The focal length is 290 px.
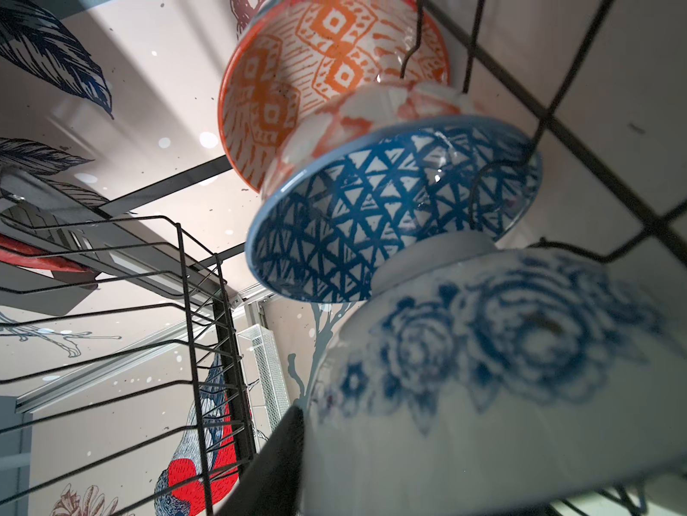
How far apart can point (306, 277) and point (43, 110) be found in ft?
1.218

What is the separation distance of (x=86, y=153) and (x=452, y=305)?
0.467 m

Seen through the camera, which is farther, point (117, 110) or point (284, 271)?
point (117, 110)

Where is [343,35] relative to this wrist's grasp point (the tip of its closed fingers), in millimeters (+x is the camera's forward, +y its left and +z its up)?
(57, 5, 160)

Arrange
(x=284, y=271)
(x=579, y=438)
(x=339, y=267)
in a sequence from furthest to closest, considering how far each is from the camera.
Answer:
(x=339, y=267) → (x=284, y=271) → (x=579, y=438)

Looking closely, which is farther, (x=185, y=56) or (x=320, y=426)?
(x=185, y=56)

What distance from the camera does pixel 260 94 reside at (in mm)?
149

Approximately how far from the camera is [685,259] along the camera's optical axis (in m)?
0.058

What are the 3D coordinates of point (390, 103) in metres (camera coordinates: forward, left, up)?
(0.076, -0.013, 0.038)

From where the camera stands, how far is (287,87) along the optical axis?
0.163m

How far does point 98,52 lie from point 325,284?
1.087ft

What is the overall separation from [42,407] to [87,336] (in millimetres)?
273

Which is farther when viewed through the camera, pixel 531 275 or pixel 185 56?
pixel 185 56

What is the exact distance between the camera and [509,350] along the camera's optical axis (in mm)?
49

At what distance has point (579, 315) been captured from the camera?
0.163ft

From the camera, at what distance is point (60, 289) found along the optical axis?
287 mm

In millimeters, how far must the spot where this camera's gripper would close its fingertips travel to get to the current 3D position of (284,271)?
65

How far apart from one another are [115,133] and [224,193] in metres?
0.153

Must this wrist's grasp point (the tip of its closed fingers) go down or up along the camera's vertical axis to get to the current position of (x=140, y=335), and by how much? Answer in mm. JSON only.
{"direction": "down", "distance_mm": 125}

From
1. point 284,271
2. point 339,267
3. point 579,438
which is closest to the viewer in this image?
point 579,438

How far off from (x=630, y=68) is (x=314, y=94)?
156mm

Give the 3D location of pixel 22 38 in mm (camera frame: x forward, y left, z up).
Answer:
(271, 278, 180)

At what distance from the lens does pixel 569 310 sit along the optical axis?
0.166 feet

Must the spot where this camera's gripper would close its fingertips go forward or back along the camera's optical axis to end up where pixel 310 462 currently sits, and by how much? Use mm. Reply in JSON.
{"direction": "back", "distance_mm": 28}

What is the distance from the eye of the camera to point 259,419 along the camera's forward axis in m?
0.664

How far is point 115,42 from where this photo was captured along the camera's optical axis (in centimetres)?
29.0

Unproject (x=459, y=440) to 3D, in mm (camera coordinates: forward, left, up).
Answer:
(45, -19, -27)
